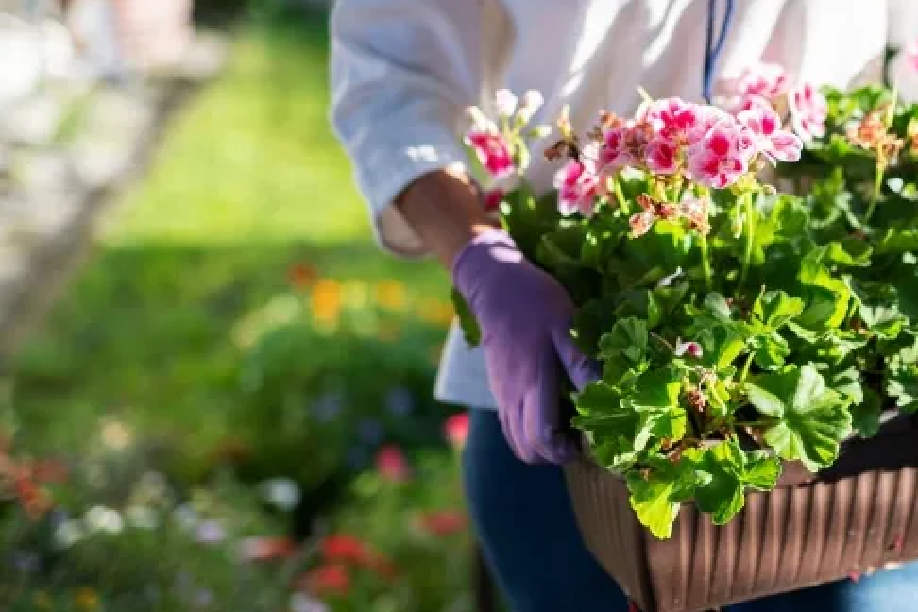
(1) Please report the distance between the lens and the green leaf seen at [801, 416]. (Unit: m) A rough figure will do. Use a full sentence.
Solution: The z-distance from the camera to the green leaf seen at [801, 416] is 1.7 m.
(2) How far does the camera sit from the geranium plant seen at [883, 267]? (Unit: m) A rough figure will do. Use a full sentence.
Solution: The camera sees the geranium plant seen at [883, 267] at a depth of 1.9 m.
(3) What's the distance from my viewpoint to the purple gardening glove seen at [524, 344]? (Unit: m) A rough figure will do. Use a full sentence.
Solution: The z-distance from the camera to the purple gardening glove seen at [524, 344] is 1.8 m.
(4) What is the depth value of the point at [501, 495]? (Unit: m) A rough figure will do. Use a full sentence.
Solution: In camera coordinates, the point at [501, 495] has a depth of 2.1 m.
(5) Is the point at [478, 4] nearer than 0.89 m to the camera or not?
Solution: No.
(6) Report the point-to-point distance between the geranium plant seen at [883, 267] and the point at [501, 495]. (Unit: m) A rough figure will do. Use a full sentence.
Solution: The vector from the geranium plant seen at [883, 267] to the point at [501, 495] has a length of 0.4 m.
